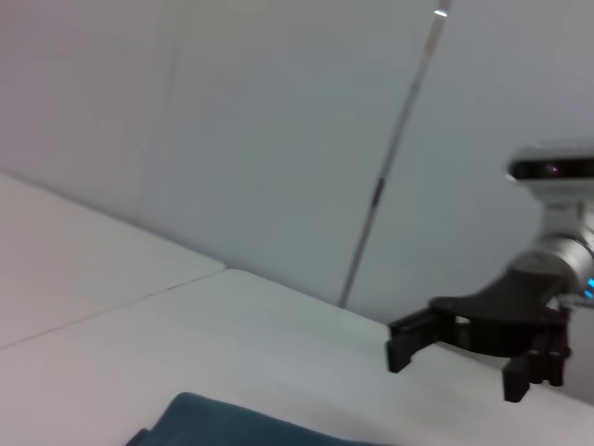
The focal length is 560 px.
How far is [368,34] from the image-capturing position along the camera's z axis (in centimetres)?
77.9

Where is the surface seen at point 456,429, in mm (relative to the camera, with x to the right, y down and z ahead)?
(164, 202, 568)

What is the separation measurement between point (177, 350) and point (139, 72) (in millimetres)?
524

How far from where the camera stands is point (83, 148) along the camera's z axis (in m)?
0.973

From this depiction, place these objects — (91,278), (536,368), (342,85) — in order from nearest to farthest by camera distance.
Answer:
(536,368) < (91,278) < (342,85)

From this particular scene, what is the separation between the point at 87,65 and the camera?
948mm

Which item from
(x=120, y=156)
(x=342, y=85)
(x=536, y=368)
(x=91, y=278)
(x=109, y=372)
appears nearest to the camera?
(x=536, y=368)

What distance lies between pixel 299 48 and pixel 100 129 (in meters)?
0.371

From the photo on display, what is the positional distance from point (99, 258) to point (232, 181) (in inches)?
9.12

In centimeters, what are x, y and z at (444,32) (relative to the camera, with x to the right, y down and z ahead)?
(20.0, -25.5, 74.6)

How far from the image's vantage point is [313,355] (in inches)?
25.50

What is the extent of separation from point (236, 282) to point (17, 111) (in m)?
0.531

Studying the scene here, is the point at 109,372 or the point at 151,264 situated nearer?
the point at 109,372

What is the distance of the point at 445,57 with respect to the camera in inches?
29.49

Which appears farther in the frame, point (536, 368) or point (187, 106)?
point (187, 106)

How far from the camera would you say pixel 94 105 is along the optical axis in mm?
954

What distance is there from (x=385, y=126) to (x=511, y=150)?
0.547ft

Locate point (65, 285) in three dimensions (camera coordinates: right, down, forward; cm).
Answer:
(-25.7, 6.7, 65.0)

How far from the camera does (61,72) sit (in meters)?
0.969

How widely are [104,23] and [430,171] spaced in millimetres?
575

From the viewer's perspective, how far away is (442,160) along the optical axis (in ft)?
2.514

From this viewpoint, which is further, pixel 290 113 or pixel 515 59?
pixel 290 113

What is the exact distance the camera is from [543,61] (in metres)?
0.710
